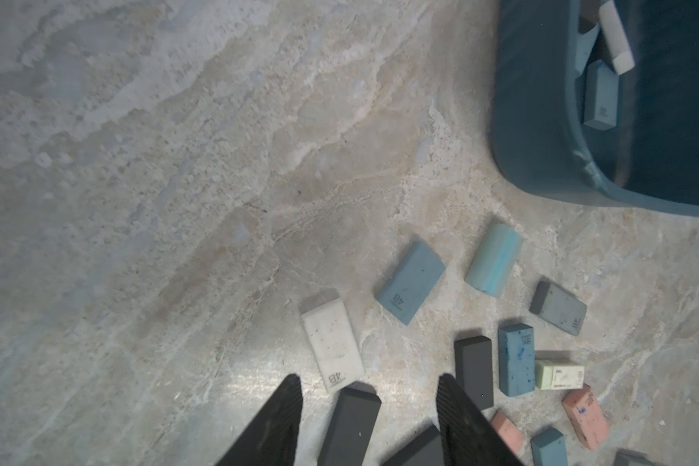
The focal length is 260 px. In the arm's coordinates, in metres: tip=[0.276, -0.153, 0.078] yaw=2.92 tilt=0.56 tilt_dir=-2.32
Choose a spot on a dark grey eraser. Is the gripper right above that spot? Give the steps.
Dark grey eraser: at (356, 408)
Spot straight below the gripper: (340, 330)
Error right in the picture ≈ 0.010 m
Error up in the picture ≈ -0.044 m
Picture right, in the arm's axes = (cos(yaw), sin(yaw)) = (cos(2.92), sin(2.92)) = (-0.976, 0.220)
Picture up, in the arm's axes = (-sin(yaw), cos(yaw)) = (-0.220, -0.976)
Move = error right × picture right + error up × picture up = 0.010 × (-0.976, 0.220) + (-0.044) × (-0.220, -0.976) = (0.000, 0.045) m
Goal = tip + move = (0.276, -0.153) + (0.000, 0.045) = (0.276, -0.108) m
Length of the move = √(0.000² + 0.045²) = 0.045 m
Lined up (within 0.02 m)? 0.045 ≥ 0.02, so no
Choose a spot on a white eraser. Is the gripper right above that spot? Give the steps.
White eraser: at (325, 321)
Spot straight below the gripper: (340, 330)
Error right in the picture ≈ -0.009 m
Error up in the picture ≈ 0.006 m
Picture right, in the arm's axes = (cos(yaw), sin(yaw)) = (cos(2.92), sin(2.92)) = (-0.976, 0.220)
Picture up, in the arm's axes = (-sin(yaw), cos(yaw)) = (-0.220, -0.976)
Move = error right × picture right + error up × picture up = -0.009 × (-0.976, 0.220) + 0.006 × (-0.220, -0.976) = (0.007, -0.008) m
Goal = tip + move = (0.276, -0.153) + (0.007, -0.008) = (0.283, -0.161) m
Length of the move = √(0.007² + (-0.008)²) = 0.011 m
Lined up (within 0.02 m)? 0.011 < 0.02, so yes
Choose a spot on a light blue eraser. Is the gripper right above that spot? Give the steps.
Light blue eraser: at (498, 251)
Spot straight below the gripper: (340, 330)
Error right in the picture ≈ 0.106 m
Error up in the picture ≈ 0.040 m
Picture right, in the arm's axes = (cos(yaw), sin(yaw)) = (cos(2.92), sin(2.92)) = (-0.976, 0.220)
Picture up, in the arm's axes = (-sin(yaw), cos(yaw)) = (-0.220, -0.976)
Move = error right × picture right + error up × picture up = 0.106 × (-0.976, 0.220) + 0.040 × (-0.220, -0.976) = (-0.112, -0.016) m
Goal = tip + move = (0.276, -0.153) + (-0.112, -0.016) = (0.164, -0.169) m
Length of the move = √((-0.112)² + (-0.016)²) = 0.113 m
Lined up (within 0.02 m)? 0.113 ≥ 0.02, so no
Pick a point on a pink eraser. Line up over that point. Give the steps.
Pink eraser: at (581, 404)
Spot straight below the gripper: (340, 330)
Error right in the picture ≈ 0.192 m
Error up in the picture ≈ -0.074 m
Picture right, in the arm's axes = (cos(yaw), sin(yaw)) = (cos(2.92), sin(2.92)) = (-0.976, 0.220)
Picture up, in the arm's axes = (-sin(yaw), cos(yaw)) = (-0.220, -0.976)
Move = error right × picture right + error up × picture up = 0.192 × (-0.976, 0.220) + (-0.074) × (-0.220, -0.976) = (-0.171, 0.114) m
Goal = tip + move = (0.276, -0.153) + (-0.171, 0.114) = (0.105, -0.039) m
Length of the move = √((-0.171)² + 0.114²) = 0.206 m
Lined up before moving (within 0.02 m)? 0.206 ≥ 0.02, so no
